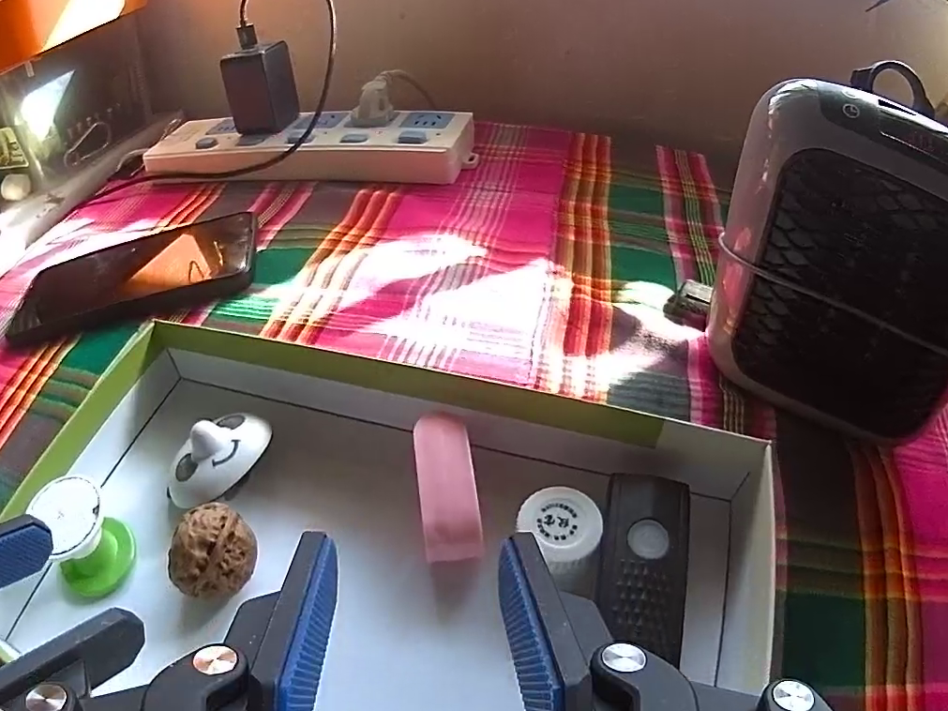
Which vertical line of a 3x3 composition grid lies closer to the walnut: left or right?
(A) right (B) left
(B) left

If the white cap at pixel 564,521 were stacked directly on top of the walnut, which way would the white cap at pixel 564,521 have to shift sideways in the image: right or left?
(A) left (B) right
(A) left

